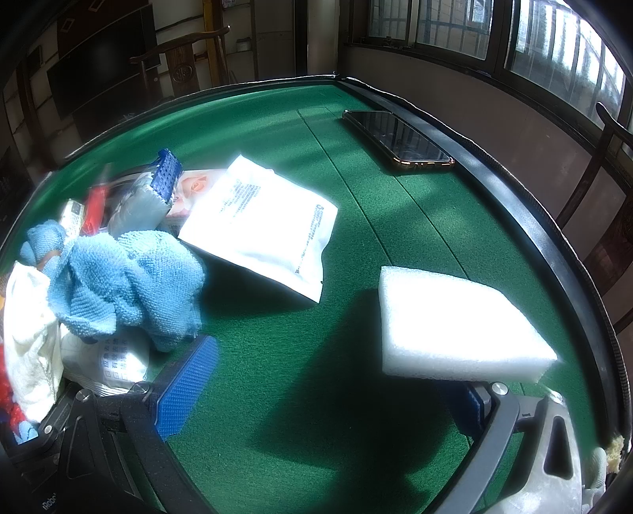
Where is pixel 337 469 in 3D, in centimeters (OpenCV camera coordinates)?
(0.8, 8.5, 7.6)

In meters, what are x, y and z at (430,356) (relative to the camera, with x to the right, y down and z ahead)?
(0.036, 0.028, 0.069)

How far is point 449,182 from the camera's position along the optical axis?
0.651 ft

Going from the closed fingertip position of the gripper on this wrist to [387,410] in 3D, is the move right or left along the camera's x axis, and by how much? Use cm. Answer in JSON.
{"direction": "right", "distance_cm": 3.0}

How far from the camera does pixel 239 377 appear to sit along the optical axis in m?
0.101

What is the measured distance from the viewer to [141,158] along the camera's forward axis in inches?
9.67

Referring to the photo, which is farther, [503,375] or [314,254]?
[314,254]

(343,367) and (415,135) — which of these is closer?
(343,367)

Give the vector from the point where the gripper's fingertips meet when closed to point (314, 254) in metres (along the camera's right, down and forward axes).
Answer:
(-0.003, -0.044, 0.002)

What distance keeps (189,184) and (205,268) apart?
74 mm

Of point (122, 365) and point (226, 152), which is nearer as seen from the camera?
point (122, 365)

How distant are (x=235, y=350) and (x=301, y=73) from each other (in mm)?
2005

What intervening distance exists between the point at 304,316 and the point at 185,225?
0.243ft

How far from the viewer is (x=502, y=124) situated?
0.571m

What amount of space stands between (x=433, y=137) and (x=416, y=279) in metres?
0.233

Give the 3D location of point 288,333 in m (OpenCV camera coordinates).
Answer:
(-0.015, 0.031, 0.115)

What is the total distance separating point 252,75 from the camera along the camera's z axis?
151.4 cm

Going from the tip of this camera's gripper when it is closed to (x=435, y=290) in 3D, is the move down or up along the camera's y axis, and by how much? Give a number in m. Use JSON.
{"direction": "up", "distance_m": 0.026}

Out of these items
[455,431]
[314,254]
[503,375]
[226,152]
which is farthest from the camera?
[226,152]

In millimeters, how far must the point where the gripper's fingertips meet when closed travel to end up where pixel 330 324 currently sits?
15

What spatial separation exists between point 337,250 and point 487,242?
0.390ft

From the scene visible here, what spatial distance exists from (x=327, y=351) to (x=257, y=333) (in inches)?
1.39

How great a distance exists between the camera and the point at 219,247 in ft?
0.350

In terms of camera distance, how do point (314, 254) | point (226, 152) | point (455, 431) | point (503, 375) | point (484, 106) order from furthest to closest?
point (484, 106) → point (226, 152) → point (314, 254) → point (455, 431) → point (503, 375)

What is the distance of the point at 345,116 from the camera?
0.274 metres

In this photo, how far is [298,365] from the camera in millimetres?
105

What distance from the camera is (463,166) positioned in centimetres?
20.3
